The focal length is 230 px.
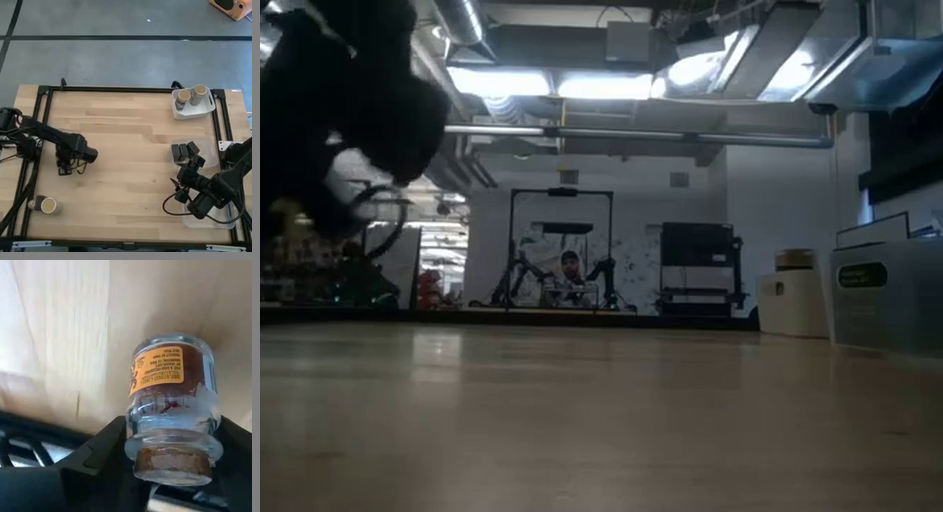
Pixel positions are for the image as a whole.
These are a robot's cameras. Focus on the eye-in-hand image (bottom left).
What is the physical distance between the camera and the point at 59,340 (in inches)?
5.33

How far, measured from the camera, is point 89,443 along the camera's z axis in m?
0.08

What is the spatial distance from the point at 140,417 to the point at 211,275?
0.205 feet

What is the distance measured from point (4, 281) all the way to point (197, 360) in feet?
0.33

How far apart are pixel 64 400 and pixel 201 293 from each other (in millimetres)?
130

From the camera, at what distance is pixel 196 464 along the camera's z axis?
7.4cm

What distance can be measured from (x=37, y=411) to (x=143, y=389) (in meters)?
0.14

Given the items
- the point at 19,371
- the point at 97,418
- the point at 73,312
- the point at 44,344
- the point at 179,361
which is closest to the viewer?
the point at 179,361

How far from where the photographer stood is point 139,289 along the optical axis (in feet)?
0.33

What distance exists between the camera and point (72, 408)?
186 mm

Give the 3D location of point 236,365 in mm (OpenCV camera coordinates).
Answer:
(58, -11, 116)

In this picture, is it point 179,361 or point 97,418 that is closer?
point 179,361

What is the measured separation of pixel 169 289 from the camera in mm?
97

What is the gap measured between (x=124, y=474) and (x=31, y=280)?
0.324 feet

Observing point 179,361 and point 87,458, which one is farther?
point 179,361

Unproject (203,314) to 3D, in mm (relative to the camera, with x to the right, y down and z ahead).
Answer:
(35, -32, 101)

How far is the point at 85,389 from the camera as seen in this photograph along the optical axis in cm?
16.4

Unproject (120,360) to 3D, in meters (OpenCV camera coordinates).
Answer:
(-0.003, -0.015, 0.135)

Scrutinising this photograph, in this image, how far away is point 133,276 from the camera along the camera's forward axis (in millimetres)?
97

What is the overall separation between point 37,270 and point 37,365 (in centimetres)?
6.8

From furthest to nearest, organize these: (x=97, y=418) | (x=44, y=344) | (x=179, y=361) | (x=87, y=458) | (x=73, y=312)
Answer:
1. (x=97, y=418)
2. (x=44, y=344)
3. (x=73, y=312)
4. (x=179, y=361)
5. (x=87, y=458)

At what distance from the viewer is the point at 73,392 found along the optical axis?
170 mm

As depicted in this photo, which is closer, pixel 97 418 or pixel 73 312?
pixel 73 312
